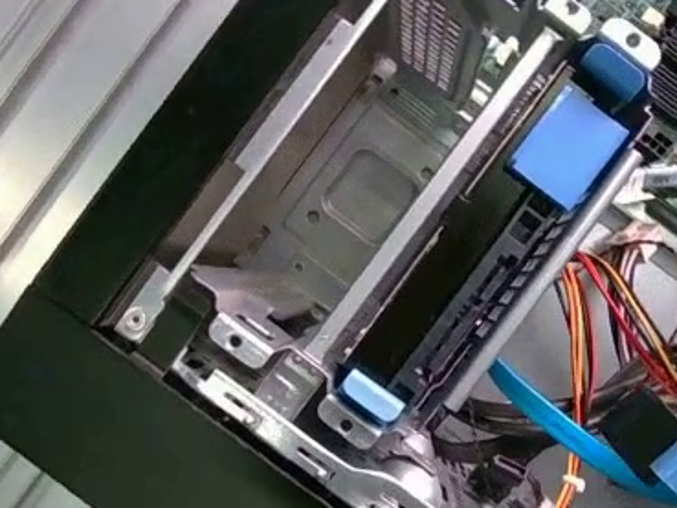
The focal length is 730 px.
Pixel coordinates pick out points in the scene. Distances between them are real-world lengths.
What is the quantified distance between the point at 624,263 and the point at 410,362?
16.4cm

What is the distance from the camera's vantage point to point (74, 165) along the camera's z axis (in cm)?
36.8

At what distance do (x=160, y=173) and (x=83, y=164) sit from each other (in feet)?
0.672

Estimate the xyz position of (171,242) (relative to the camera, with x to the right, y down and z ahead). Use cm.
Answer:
(-4.1, -0.3, 18.5)

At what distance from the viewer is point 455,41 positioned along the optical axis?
262mm

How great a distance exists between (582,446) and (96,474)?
142 millimetres

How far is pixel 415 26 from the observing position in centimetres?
28.0

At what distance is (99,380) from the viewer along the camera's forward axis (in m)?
0.181

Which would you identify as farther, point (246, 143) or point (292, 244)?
point (292, 244)

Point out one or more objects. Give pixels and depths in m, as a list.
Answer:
- bare-metal drive cage [355,186]: 0.350 m

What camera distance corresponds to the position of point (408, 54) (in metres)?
0.317

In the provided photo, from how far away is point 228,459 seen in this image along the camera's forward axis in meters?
0.177

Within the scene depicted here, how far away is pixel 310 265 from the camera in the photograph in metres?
0.350

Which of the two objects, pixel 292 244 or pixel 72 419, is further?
pixel 292 244

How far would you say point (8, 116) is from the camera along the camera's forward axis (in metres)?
0.371

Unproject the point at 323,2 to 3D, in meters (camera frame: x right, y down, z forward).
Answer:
(-0.003, -0.061, 0.179)

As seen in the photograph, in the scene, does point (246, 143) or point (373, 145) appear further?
point (373, 145)

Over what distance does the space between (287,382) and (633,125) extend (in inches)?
4.68
